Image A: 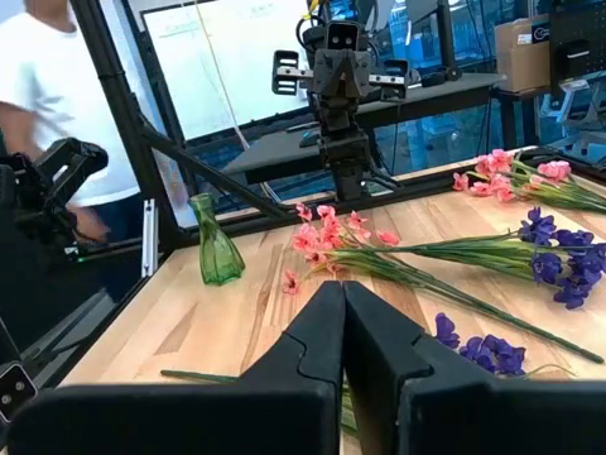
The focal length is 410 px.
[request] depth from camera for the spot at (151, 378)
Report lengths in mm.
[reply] 420
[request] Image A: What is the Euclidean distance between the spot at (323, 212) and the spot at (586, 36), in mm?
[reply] 2119
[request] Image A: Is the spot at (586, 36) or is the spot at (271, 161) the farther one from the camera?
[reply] spot at (586, 36)
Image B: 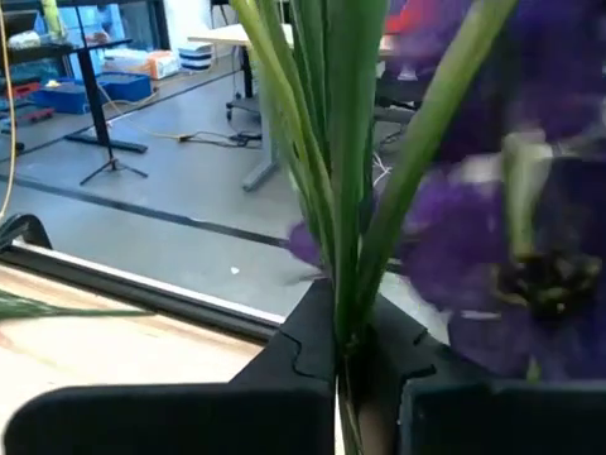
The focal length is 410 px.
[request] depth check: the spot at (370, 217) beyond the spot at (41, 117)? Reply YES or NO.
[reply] NO
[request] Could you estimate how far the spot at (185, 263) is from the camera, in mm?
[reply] 1914
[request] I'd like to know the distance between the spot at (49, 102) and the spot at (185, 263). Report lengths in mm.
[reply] 2730
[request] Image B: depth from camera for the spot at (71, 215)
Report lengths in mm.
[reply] 2266
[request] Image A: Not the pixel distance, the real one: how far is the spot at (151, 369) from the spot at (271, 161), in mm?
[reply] 783
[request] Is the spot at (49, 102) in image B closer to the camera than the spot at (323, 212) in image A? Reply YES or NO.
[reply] NO
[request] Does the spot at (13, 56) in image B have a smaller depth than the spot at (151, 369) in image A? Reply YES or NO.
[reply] NO
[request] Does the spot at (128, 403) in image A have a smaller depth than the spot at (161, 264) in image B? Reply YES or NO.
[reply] YES
